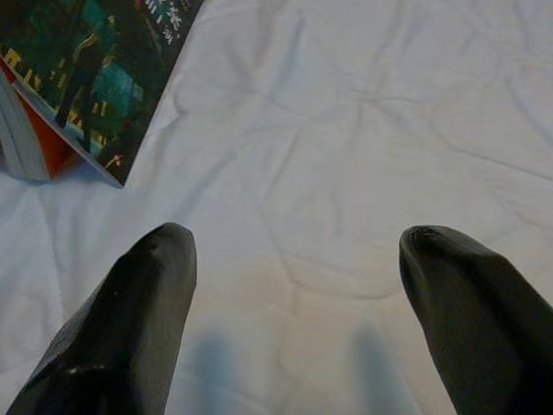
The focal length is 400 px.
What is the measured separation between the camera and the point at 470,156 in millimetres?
220

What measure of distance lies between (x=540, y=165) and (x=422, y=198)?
0.073m

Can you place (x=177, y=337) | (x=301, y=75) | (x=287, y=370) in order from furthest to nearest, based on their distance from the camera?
(x=301, y=75) → (x=287, y=370) → (x=177, y=337)

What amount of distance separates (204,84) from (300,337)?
162 mm

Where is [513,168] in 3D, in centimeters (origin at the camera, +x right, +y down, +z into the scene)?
(12.7, -2.1, 21.6)

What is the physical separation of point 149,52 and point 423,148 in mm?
175

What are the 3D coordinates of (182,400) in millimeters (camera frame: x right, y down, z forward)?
(-37, 77, 159)

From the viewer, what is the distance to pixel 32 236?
0.631 ft

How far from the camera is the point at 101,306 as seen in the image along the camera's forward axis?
0.218ft

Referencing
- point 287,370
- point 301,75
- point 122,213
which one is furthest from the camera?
point 301,75

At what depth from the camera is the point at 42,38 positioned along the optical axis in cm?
18.0

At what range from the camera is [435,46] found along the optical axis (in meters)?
0.276

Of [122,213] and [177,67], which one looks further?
[177,67]

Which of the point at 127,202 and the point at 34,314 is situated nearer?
the point at 34,314

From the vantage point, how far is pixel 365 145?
22.2 cm

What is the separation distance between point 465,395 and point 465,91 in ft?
0.723

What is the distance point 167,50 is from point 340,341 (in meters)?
0.212

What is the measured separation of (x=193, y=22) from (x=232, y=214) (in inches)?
6.88

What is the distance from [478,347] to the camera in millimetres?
71

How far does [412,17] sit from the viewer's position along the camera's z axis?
29.5 cm

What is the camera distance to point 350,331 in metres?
0.167

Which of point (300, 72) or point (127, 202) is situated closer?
point (127, 202)

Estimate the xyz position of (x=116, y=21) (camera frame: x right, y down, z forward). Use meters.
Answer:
(-0.092, -0.106, 0.224)
